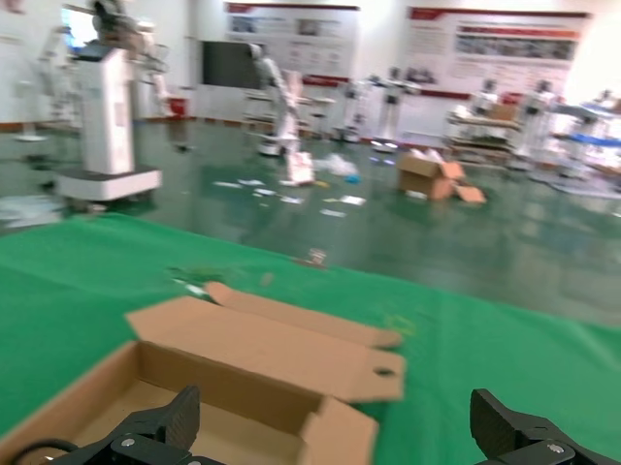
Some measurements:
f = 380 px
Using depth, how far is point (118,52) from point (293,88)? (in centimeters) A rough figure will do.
255 centimeters
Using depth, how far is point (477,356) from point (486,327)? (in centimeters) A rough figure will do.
8 centimeters
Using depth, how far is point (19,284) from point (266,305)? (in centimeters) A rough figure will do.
37 centimeters
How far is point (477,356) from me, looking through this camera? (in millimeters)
508 millimeters
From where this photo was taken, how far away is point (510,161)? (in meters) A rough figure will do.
5.22 meters
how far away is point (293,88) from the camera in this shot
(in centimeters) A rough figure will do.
467 centimeters
